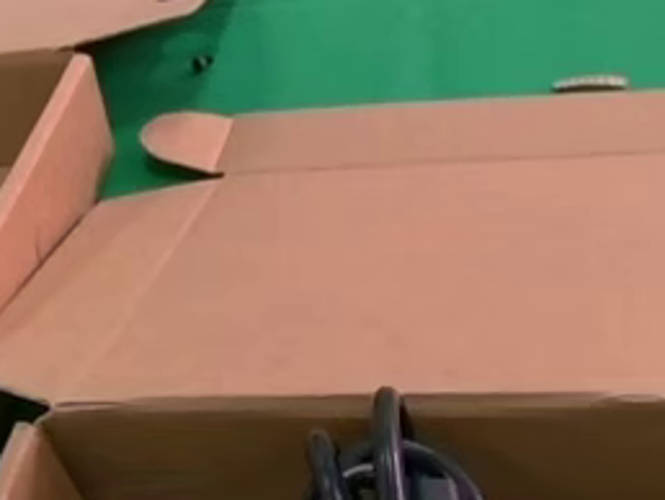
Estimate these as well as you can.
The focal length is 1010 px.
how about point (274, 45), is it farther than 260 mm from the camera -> yep
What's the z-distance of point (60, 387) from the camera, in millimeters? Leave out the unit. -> 288
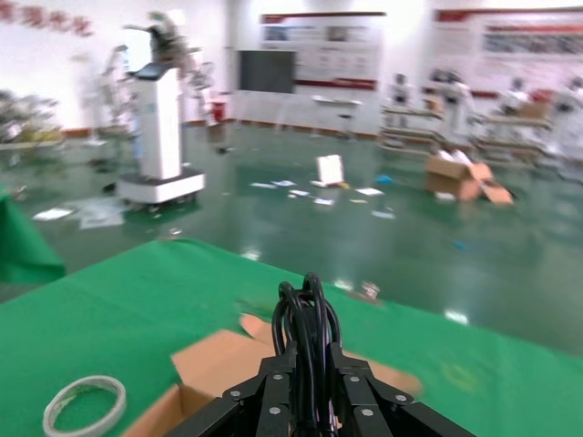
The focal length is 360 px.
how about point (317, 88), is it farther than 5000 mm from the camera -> yep
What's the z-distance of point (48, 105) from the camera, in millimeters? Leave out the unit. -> 5173
